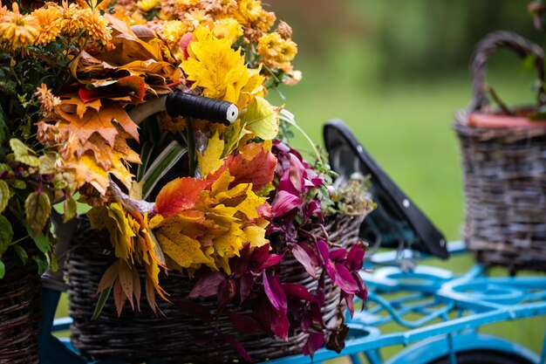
For this image, determine the depth of the black handlebar grip. [meters] Answer in a sentence. Answer: It's roughly 1.73 metres from the lens.
Where along the depth axis is the green leaf at (x=161, y=166), counting from the camera in meters? Answer in a sentence. Answer: I'd say 1.81 metres.
Could you estimate how far the point at (x=163, y=127) is from the camera in meters? Answer in a sentence. Answer: The camera is 1.84 metres from the point at (x=163, y=127).
How far does the camera sit from the orange maple leaf at (x=98, y=121) in meters? Tell me briefly. Answer: Roughly 1.66 metres.
